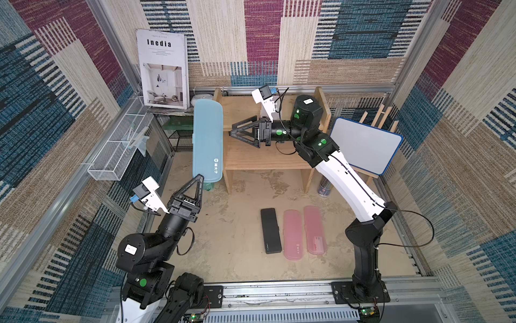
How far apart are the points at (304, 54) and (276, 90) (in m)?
0.46
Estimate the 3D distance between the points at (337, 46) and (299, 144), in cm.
57.3
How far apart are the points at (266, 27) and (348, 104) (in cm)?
55.6
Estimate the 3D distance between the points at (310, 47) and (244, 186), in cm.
69.5
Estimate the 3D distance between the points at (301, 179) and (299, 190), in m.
0.08
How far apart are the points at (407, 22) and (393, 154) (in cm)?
51.8
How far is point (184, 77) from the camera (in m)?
0.80
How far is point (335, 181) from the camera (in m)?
0.52
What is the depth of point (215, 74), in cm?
91.6
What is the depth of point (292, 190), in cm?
104.8
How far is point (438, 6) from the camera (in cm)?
71.6
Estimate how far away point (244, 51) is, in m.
0.84
